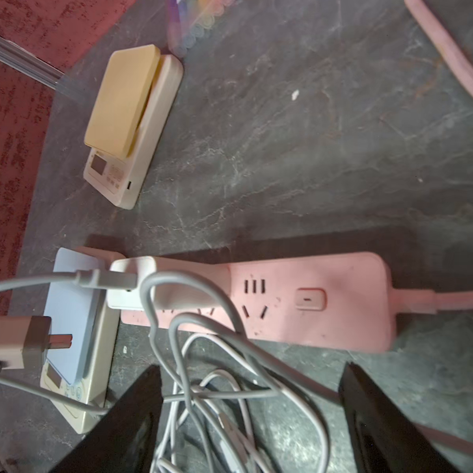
Is the pink power strip seen at <314, 301> to be moved right or left in the image to line up with the gripper, which stays still?
Left
Should the robot move its gripper left or right to line up with the plug seen at <14, 340>?
Left
